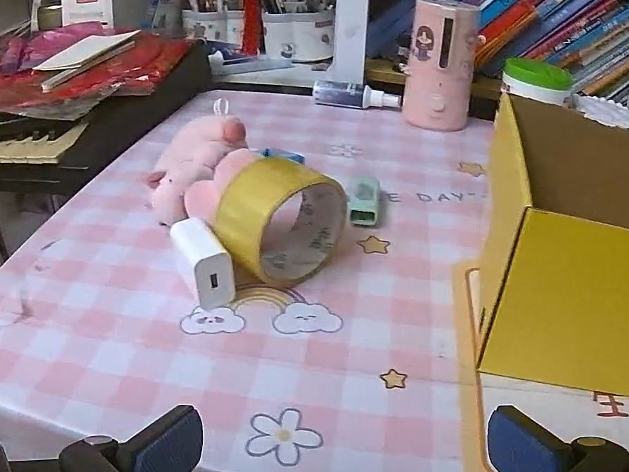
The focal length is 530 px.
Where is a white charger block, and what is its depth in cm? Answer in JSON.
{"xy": [205, 262], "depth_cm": 32.8}
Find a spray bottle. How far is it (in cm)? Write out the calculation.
Location: (354, 93)
Edges: (312, 91), (400, 100)
Span in the image = √((400 − 312)² + (100 − 91)²) = 88 px
Real span ≈ 11.8 cm
Depth = focal length × real span / span in the image = 530 × 11.8 / 88 = 71.1 cm
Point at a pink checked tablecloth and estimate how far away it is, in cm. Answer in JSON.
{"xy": [149, 341], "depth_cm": 32.4}
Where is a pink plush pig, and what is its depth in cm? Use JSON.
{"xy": [191, 157], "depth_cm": 40.9}
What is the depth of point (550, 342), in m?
0.293
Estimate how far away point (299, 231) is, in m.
0.396
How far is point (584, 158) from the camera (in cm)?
42.3
